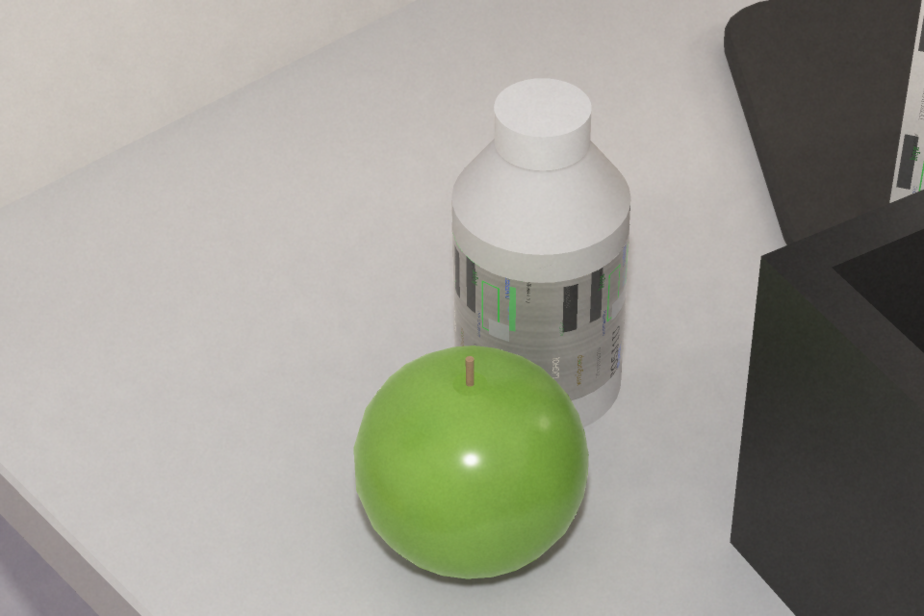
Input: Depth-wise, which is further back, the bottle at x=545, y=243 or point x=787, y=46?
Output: point x=787, y=46
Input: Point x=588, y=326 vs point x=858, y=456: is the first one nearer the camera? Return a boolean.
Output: false
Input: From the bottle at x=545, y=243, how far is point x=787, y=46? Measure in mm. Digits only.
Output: 243
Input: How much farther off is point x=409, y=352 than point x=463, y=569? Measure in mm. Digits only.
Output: 103
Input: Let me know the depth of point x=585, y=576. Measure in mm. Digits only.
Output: 667
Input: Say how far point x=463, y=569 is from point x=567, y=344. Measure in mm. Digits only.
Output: 87
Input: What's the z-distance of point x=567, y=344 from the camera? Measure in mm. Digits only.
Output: 685
